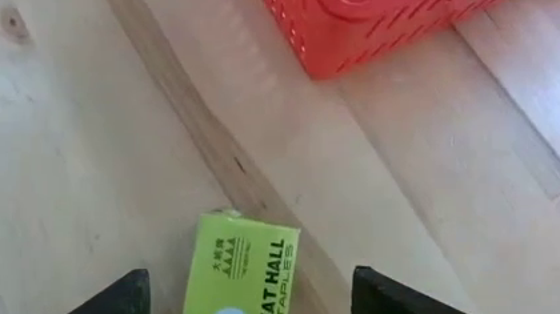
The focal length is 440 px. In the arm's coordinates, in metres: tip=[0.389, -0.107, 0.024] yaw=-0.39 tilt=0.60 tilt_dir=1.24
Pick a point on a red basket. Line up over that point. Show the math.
Red basket: at (347, 20)
Going straight down, the gripper lands at: (258, 296)
Offset right in the image ≈ 0.022 m
Offset up in the image ≈ 0.065 m
Image right, in the arm's axes = (cos(yaw), sin(yaw)) = (cos(-0.39), sin(-0.39)) = (0.925, -0.380)
Image up, in the arm's axes = (-sin(yaw), cos(yaw)) = (0.380, 0.925)
Move = offset right × image right + offset up × image up = 0.022 × (0.925, -0.380) + 0.065 × (0.380, 0.925) = (0.045, 0.052) m
Target = tip + move = (0.389, -0.107) + (0.045, 0.052) = (0.434, -0.055) m
Distance to move = √(0.045² + 0.052²) = 0.069 m
Lined up to begin with (within 0.02 m)? 0.069 ≥ 0.02, so no
